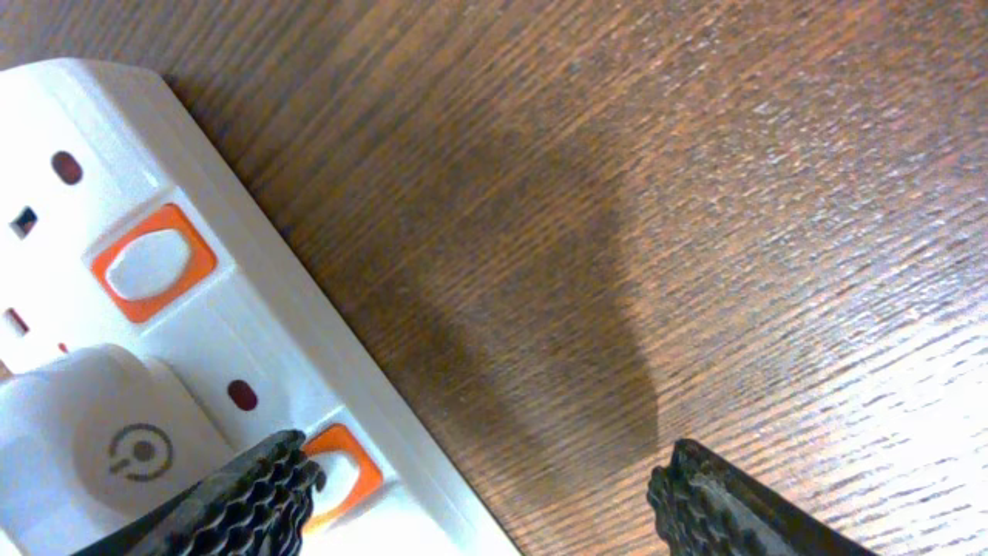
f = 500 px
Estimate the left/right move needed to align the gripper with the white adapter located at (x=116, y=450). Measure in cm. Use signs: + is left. 5.7
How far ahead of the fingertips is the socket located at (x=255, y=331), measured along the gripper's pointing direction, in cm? 1.2
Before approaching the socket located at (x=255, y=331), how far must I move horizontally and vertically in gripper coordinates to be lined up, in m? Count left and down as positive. (0.046, -0.021)
